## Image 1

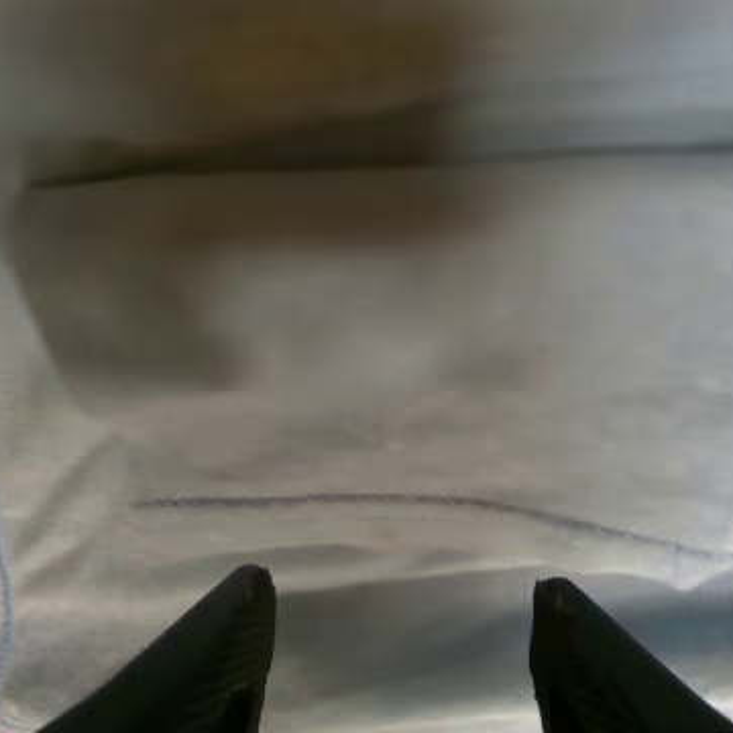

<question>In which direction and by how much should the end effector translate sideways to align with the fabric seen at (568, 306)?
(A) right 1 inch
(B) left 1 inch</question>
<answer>(A)</answer>
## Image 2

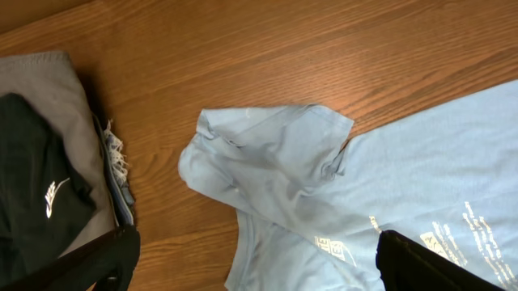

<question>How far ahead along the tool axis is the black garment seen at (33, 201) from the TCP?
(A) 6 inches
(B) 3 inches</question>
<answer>(A)</answer>
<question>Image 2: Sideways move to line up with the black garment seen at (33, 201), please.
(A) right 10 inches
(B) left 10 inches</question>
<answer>(B)</answer>
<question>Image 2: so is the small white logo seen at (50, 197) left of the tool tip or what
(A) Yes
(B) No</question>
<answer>(A)</answer>
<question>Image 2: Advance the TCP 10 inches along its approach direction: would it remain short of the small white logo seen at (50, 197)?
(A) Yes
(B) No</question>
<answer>(B)</answer>
